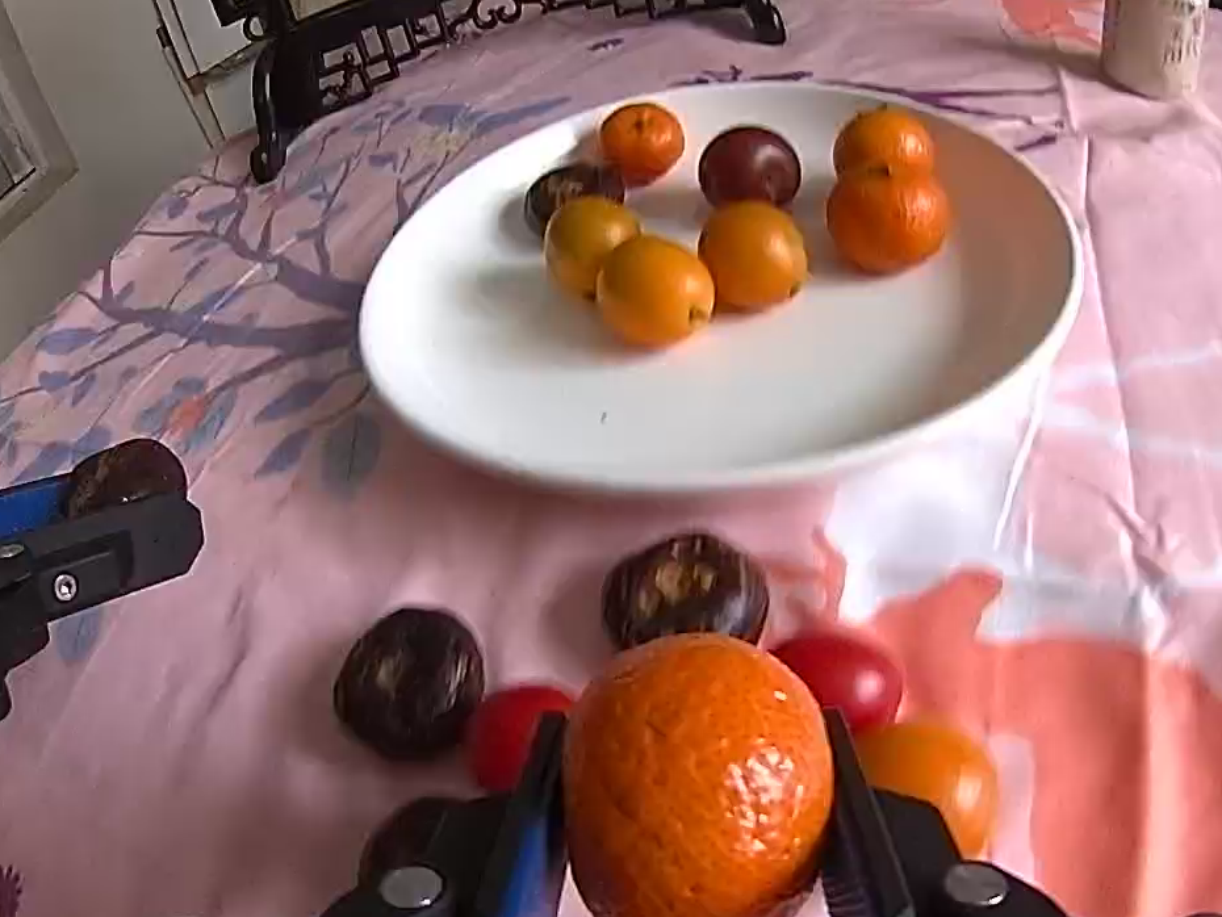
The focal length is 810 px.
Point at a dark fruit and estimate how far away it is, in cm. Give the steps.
Position in the image: (686, 587)
Edge pixels: (602, 596), (767, 586)
Size in pixels = √((767 − 602)² + (596 − 586)²) = 165 px
True size ≈ 4.1 cm
Depth = focal length × true size / size in pixels = 810 × 4.1 / 165 = 20.1 cm
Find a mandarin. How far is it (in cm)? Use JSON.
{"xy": [697, 794], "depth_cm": 8.8}
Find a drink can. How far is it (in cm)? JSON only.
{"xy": [1156, 21], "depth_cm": 34.2}
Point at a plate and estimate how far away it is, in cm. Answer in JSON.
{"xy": [746, 406], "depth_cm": 24.8}
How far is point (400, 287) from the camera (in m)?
0.284
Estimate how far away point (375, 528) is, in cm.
25.0
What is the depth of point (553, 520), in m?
0.240
